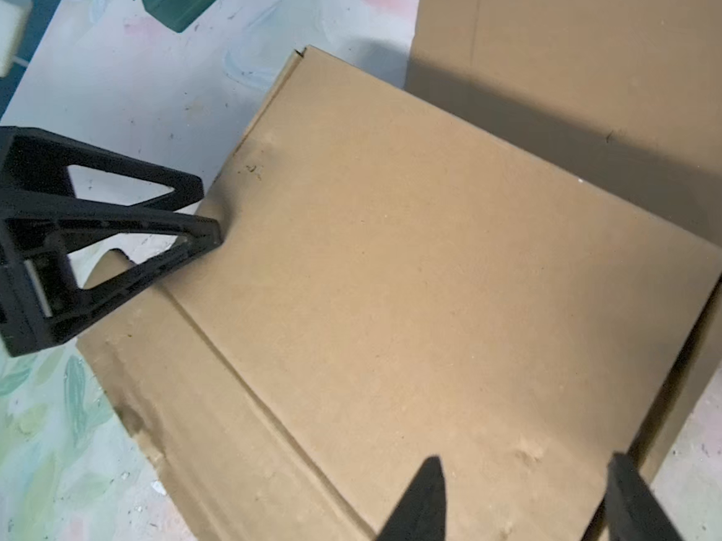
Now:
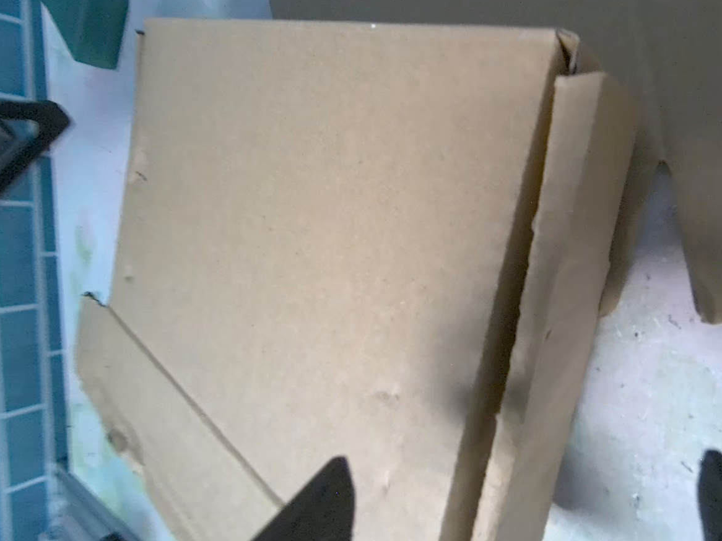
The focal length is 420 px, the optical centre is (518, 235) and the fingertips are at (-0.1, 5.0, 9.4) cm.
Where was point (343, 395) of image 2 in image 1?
[477, 445]
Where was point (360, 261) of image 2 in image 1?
[524, 342]
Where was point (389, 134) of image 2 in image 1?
[577, 259]
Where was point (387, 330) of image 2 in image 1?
[541, 404]
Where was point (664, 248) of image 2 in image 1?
[710, 394]
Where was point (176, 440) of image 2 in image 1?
[223, 437]
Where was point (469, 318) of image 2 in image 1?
[624, 418]
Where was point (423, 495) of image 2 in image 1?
out of view
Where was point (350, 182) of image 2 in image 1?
[529, 279]
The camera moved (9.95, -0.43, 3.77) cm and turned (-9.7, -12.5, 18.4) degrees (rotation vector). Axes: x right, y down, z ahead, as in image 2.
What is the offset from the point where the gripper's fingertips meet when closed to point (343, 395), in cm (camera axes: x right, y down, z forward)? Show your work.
Match in image 1: (477, 445)
Lens distortion: small
Without the rotation = (477, 445) rotated by (9.7, 12.5, -18.4) degrees = (622, 354)
Parallax in x = 622 - 343 = 279 px
Pixels from centre = 622 - 518 = 104 px
Depth = (focal length × move right - pixels from centre × move ahead) / parallax = (420 × 9.95 - 104 × 3.77) / 279 = (4179 - 392.08) / 279 = 3786.92 / 279 = 13.6 cm
Right of the camera ≈ -5.7 cm
Down from the camera ≈ 4.8 cm
Offset = (right, down, depth) - fingertips = (-5.7, 4.8, 13.6) - (-0.1, 5.0, 9.4) = (-5.6, -0.2, 4.2) cm
Is that point where the fingertips would close? no
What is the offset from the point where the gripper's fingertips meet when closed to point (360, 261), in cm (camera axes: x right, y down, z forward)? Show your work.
Match in image 1: (524, 342)
Lens distortion: small
Without the rotation = (524, 342) rotated by (9.7, 12.5, -18.4) degrees = (637, 250)
Parallax in x = 637 - 360 = 277 px
Pixels from centre = 637 - 518 = 119 px
Depth = (focal length × move right - pixels from centre × move ahead) / parallax = (420 × 9.95 - 119 × 3.77) / 277 = (4179 - 448.63) / 277 = 3730.37 / 277 = 13.5 cm
Right of the camera = (x - centre x) × depth / focal length = (360 - 518) × 13.5 / 420 = -5.1 cm
Down from the camera = (y - centre y) × depth / focal length = (261 - 235) × 13.5 / 420 = 0.8 cm
Offset = (right, down, depth) - fingertips = (-5.1, 0.8, 13.5) - (-0.1, 5.0, 9.4) = (-5.0, -4.2, 4.1) cm
Is that point where the fingertips would close? no
